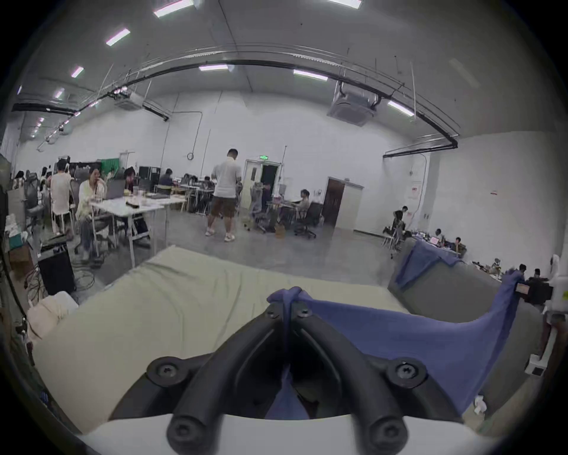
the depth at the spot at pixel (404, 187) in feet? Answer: 22.2 feet
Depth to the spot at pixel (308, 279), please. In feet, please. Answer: 4.3 feet
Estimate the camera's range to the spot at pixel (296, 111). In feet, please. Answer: 20.3 feet
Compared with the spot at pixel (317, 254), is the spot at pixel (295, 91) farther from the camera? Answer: Yes
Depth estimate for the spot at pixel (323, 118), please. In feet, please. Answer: 20.4 feet
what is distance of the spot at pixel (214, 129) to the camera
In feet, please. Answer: 20.6 feet
